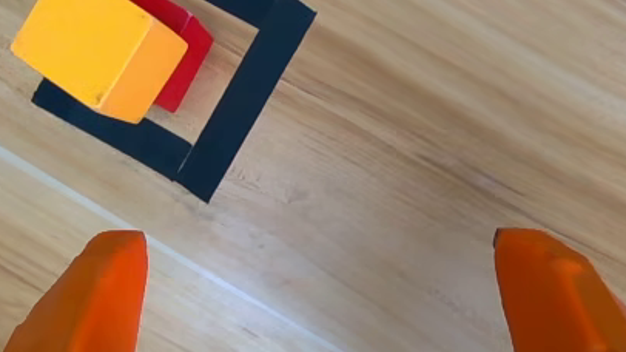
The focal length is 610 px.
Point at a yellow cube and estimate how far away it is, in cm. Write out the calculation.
Position in the image: (87, 37)
Edge pixels: (68, 91), (128, 0)
Apparent size = √((128 − 68)² + (91 − 0)²) = 109 px
Physical size ≈ 3.9 cm
Depth = focal length × physical size / apparent size = 610 × 3.9 / 109 = 21.8 cm
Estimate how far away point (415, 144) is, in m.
0.277
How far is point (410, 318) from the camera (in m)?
0.279
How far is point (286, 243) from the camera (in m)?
0.284
